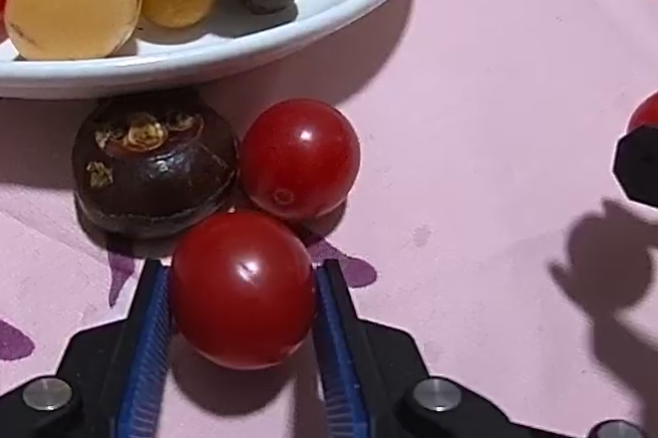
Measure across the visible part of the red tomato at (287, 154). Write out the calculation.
Physical size ~ 2.9 cm
Edges: (246, 132), (352, 188)
Apparent size = sqrt((352 - 246)**2 + (188 - 132)**2) = 120 px
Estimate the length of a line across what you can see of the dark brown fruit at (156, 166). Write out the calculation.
Physical size ~ 3.9 cm
Edges: (74, 177), (236, 157)
Apparent size = sqrt((236 - 74)**2 + (177 - 157)**2) = 163 px
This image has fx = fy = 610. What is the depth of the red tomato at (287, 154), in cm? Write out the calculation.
Depth = focal length * physical size / apparent size = 610 * 2.9 / 120 = 14.7 cm
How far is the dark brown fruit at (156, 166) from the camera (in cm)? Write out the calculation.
Depth = focal length * physical size / apparent size = 610 * 3.9 / 163 = 14.6 cm
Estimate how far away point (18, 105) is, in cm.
17.0
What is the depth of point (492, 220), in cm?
16.0
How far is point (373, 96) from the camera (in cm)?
18.8
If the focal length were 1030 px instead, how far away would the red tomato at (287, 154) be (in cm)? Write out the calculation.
Depth = focal length * physical size / apparent size = 1030 * 2.9 / 120 = 24.9 cm
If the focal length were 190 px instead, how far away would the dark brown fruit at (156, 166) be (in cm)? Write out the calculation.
Depth = focal length * physical size / apparent size = 190 * 3.9 / 163 = 4.5 cm
